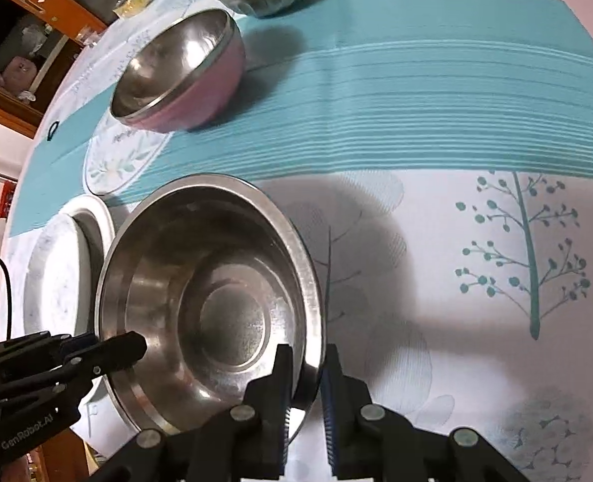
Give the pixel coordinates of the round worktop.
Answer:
[528, 379]

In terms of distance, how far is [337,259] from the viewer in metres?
0.17

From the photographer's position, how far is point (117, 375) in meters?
0.15

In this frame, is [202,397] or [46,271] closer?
[202,397]

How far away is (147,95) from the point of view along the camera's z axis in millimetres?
226

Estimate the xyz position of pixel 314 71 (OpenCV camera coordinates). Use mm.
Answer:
(13, -132, 211)

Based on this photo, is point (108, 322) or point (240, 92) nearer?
point (108, 322)

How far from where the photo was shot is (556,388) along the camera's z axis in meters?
0.10

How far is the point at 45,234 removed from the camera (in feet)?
0.88

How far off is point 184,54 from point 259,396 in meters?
0.26

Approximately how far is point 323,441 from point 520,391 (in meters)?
0.11

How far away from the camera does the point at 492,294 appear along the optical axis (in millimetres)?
130

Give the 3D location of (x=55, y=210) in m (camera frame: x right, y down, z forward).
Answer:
(-0.348, -0.055, 0.340)

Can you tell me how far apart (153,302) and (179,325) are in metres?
0.02

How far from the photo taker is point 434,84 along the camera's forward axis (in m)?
0.17

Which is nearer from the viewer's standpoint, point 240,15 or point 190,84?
point 190,84

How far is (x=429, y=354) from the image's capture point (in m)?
0.14

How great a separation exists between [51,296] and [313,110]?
33.8cm
